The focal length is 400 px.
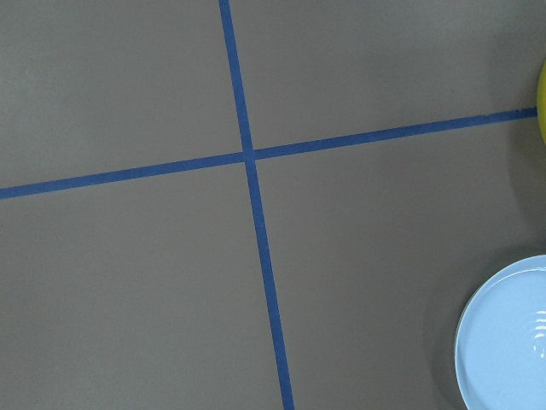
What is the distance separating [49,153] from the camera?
37.2 cm

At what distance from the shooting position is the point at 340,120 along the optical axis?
380 millimetres

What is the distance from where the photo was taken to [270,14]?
0.38 m

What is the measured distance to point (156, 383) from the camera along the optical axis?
14.24 inches

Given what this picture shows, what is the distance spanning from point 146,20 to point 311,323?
1.075ft

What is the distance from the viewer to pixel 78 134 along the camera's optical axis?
14.71 inches

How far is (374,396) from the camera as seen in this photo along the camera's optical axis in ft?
1.20

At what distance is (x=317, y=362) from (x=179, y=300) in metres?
0.14

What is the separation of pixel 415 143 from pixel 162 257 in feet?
0.86

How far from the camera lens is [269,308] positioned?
0.37m

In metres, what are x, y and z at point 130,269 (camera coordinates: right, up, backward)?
(-0.133, -0.057, -0.367)

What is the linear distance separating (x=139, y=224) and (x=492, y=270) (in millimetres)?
334

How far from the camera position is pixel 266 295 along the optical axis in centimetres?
36.8

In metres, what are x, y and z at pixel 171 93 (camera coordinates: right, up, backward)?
(-0.097, 0.108, -0.378)

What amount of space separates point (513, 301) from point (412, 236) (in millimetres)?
110

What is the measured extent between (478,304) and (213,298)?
0.805ft

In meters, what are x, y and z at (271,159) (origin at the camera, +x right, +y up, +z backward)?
(-0.002, 0.046, -0.376)

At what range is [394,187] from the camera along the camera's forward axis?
0.38 metres
